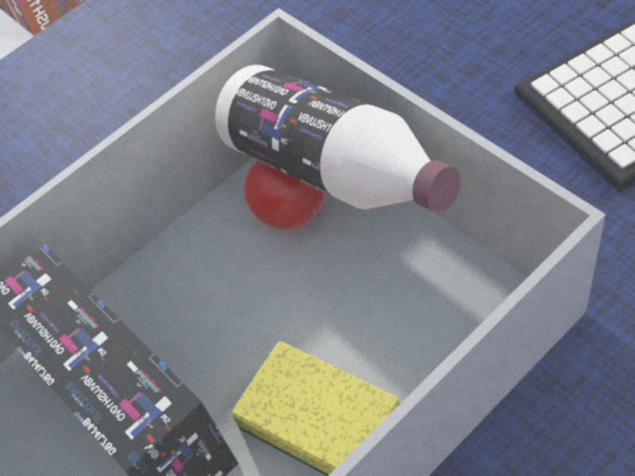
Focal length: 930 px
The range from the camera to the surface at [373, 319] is 68.0 cm.
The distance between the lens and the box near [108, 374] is 56.7 cm.
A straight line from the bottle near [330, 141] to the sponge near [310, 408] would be 17.9 cm long.
